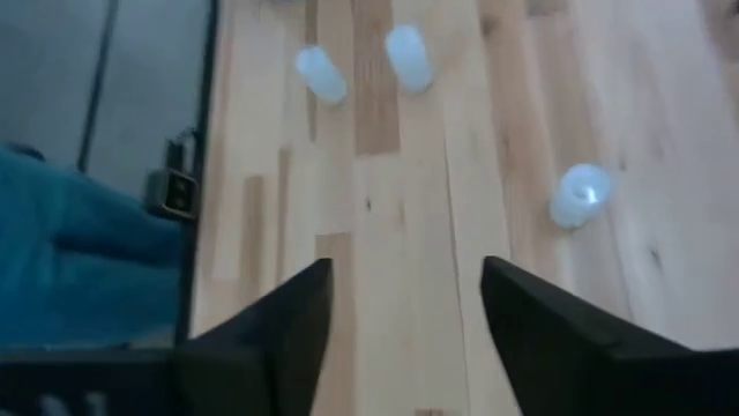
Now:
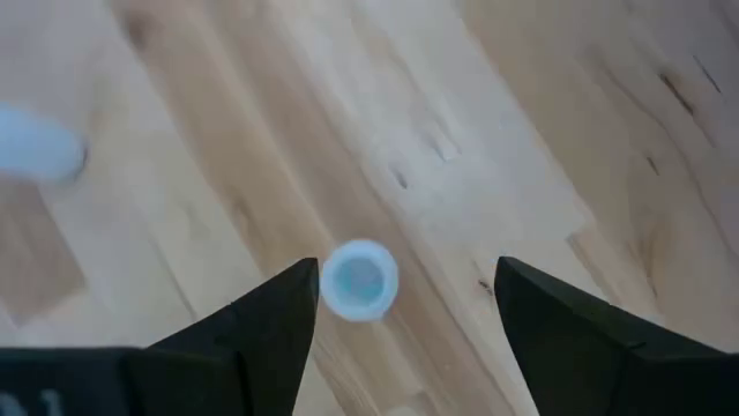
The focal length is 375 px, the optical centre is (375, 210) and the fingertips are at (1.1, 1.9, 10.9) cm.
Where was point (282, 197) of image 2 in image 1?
[533, 143]
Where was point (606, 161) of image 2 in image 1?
out of view
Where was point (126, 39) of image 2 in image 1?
[480, 30]
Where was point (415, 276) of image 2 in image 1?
[601, 221]
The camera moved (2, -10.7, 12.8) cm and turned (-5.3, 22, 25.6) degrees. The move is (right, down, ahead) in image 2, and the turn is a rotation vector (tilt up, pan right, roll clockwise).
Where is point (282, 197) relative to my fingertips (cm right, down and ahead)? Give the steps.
Same point in image 1: (533, 143)
Lens distortion: small
Corrected for the turn = (533, 143) rotated by (5.3, -22, -25.6) degrees = (338, 84)
Disparity in y = 84 - 197 = -113 px
Pixels from centre = 84 - 210 = -126 px
Depth = (focal length * move down - pixels from centre * move ahead) / disparity = (375 * (-10.7) - (-126) * 12.8) / (-113) = (-4012.5 - (-1612.8)) / (-113) = -2399.7 / (-113) = 21.2 cm
Right of the camera = (x - centre x) * depth / focal length = (282 - 375) * 21.2 / 375 = -5.3 cm
Down from the camera = (y - centre y) * depth / focal length = (197 - 210) * 21.2 / 375 = -0.7 cm
Offset = (right, down, depth) - fingertips = (-5.3, -0.7, 21.2) - (1.1, 1.9, 10.9) = (-6.4, -2.6, 10.3) cm
Between the fingers? no
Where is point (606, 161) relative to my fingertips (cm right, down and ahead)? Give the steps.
Same point in image 1: out of view, so can't triangulate
Estimated depth ≈ 21.2 cm
Right of the camera = (x - centre x) * depth / focal length = (606 - 375) * 21.2 / 375 = 13.1 cm
Down from the camera = (y - centre y) * depth / focal length = (161 - 210) * 21.2 / 375 = -2.8 cm
Offset = (right, down, depth) - fingertips = (13.1, -2.8, 21.2) - (1.1, 1.9, 10.9) = (12.0, -4.7, 10.3) cm
Between the fingers? no
